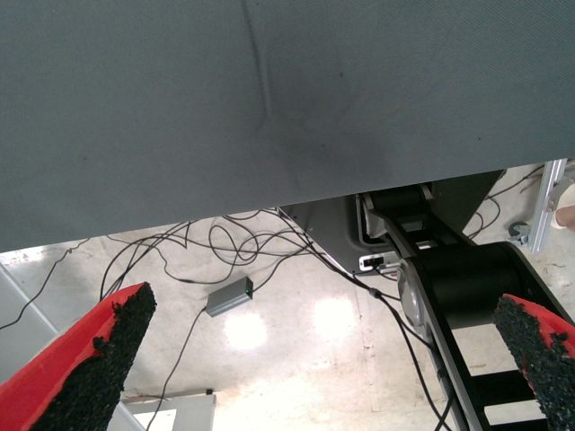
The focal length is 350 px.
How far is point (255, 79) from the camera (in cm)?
20.6
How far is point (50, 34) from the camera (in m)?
0.187
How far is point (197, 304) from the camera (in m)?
1.655
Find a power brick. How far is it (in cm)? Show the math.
Pixel: (228, 296)
Opposite edges: (205, 308), (252, 285)
Size in pixels = sqrt((252 - 205)^2 + (308 - 285)^2) = 52 px
Physical size: about 24.3 cm
Depth = focal length * physical size / size in pixels = 350 * 24.3 / 52 = 163.6 cm
